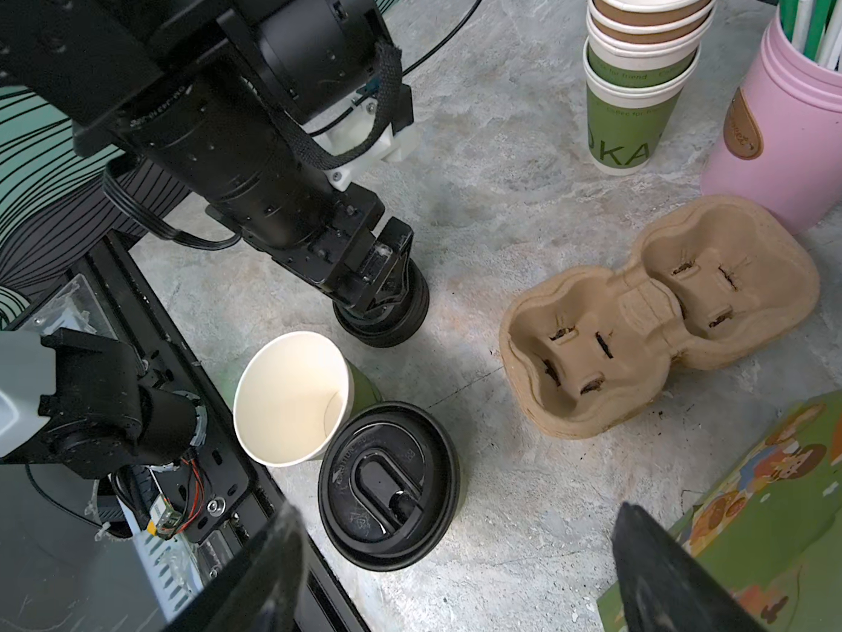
Query: Which direction, as seen by the camera, would carry the lidded cup at (387, 485) away from the brown pulp carrier rather than toward it: left or right?
Result: left
Query: Does the brown pulp carrier lie within pixel columns 0 to width / 2?
Result: no
Query: If this photo were rotated 90 degrees clockwise, would the open cup at (289, 397) end up nearer the top or bottom?
Result: top
